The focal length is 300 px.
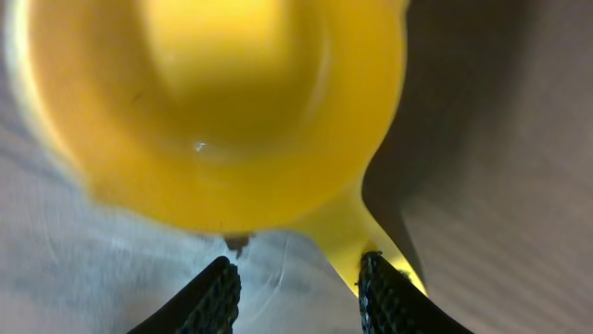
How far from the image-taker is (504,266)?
0.399 ft

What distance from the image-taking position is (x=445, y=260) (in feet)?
0.382

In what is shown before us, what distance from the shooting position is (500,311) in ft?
0.431

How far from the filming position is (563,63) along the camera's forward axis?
0.092 metres

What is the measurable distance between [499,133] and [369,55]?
0.054 m

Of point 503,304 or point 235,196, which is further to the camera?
point 503,304

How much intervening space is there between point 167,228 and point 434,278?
10.2 centimetres

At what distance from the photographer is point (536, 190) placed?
0.358 feet

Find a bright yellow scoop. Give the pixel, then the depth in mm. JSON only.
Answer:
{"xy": [213, 102], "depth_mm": 84}

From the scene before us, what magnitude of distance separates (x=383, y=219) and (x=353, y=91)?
0.154 ft

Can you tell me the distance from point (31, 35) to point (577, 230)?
0.191 m

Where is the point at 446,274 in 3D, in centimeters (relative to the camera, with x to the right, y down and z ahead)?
(5.9, 4.2, 11.9)

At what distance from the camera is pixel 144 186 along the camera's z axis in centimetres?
9.0

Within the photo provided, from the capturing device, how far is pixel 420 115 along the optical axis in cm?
9.3

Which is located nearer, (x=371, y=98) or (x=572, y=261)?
(x=371, y=98)

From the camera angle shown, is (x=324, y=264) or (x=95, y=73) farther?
(x=324, y=264)

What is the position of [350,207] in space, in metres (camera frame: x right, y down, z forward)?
(0.017, 0.013, 0.101)

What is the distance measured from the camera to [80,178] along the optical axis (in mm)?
88
